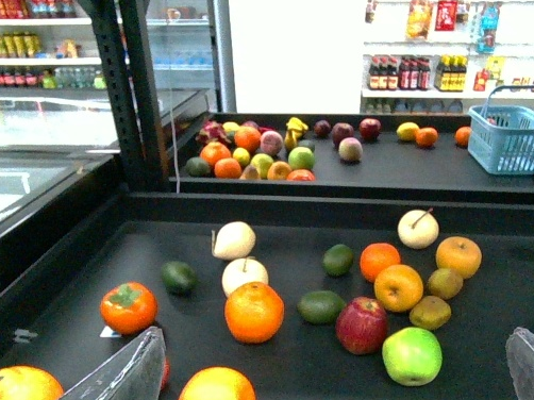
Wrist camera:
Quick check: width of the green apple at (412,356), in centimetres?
8.5 cm
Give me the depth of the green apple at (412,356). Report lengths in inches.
23.1 in
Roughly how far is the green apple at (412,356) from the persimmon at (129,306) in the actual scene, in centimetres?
44.4 cm
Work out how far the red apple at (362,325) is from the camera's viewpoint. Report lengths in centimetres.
64.5 cm
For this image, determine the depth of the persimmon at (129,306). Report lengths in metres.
0.681 m
